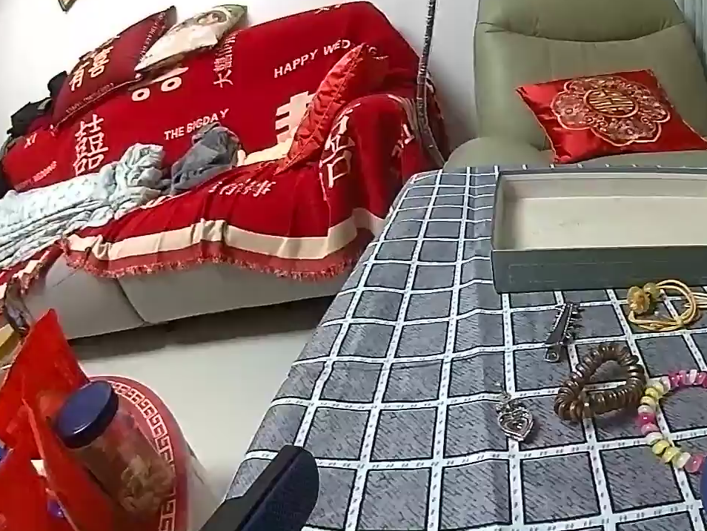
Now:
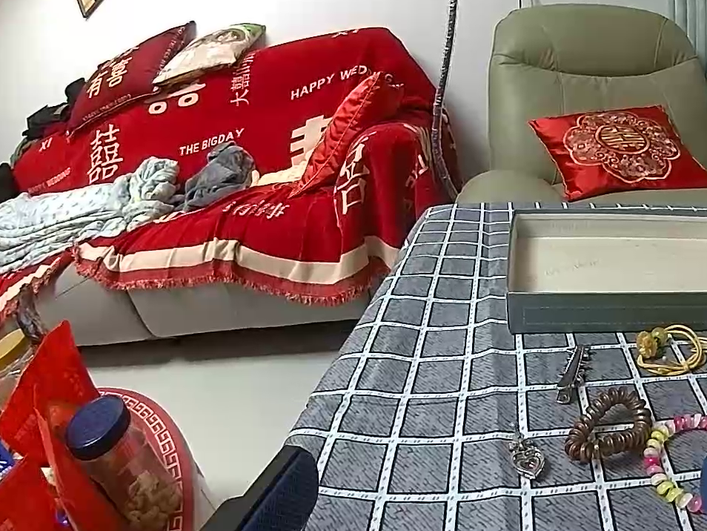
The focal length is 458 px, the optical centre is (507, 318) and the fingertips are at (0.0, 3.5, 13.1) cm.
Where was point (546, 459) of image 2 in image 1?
[535, 420]
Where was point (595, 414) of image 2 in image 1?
[585, 371]
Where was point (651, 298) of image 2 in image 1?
[642, 252]
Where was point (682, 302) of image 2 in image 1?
[675, 256]
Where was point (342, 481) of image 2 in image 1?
[324, 450]
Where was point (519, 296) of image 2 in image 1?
[505, 253]
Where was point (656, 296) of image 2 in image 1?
[648, 250]
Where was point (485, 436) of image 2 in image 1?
[470, 398]
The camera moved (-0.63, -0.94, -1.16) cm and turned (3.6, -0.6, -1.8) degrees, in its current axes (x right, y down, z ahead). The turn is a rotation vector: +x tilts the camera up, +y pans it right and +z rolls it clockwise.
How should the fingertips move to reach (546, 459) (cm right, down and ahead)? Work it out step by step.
Same point in image 1: (535, 420)
Lens distortion: small
Corrected for the turn = (535, 420) rotated by (-3.6, 0.6, 1.8) degrees = (537, 452)
Disparity in x = 537 - 546 = -9 px, too small to triangulate
Depth ≈ 24.6 cm
Right of the camera ≈ 2.2 cm
Down from the camera ≈ 7.8 cm
Offset = (right, down, depth) - fingertips = (2.2, 7.8, 24.6) - (0.0, 3.5, 13.1) = (2.2, 4.3, 11.5) cm
Is that point where the fingertips would close? no
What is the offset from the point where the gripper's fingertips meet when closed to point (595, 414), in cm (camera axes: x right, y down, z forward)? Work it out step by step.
Same point in image 1: (585, 371)
Lens distortion: too large to triangulate
Depth ≈ 25.6 cm
Right of the camera ≈ 5.1 cm
Down from the camera ≈ 5.5 cm
Offset = (right, down, depth) - fingertips = (5.1, 5.5, 25.6) - (0.0, 3.5, 13.1) = (5.1, 2.0, 12.5) cm
Is that point where the fingertips would close? no
